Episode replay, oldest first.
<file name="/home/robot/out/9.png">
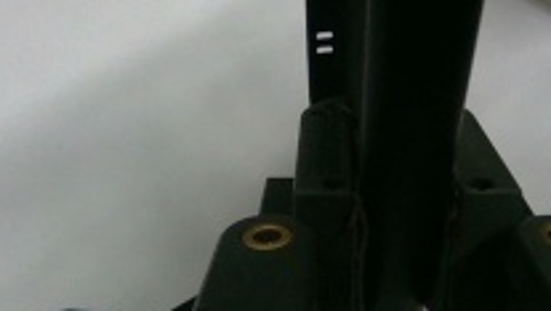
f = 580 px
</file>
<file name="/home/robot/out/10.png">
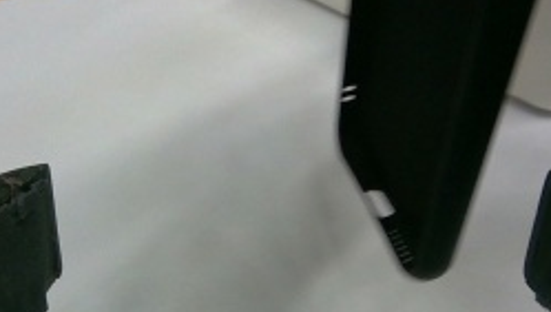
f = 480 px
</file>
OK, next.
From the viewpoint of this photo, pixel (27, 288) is 0.075 m away.
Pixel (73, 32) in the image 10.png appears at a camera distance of 0.334 m.
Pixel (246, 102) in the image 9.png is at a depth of 0.236 m.
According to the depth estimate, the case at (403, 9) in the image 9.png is 0.057 m from the camera.
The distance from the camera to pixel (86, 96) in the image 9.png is 0.235 m.
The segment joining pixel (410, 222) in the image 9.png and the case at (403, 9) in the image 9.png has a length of 0.029 m.
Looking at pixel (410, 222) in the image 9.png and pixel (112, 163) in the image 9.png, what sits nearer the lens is pixel (410, 222) in the image 9.png.
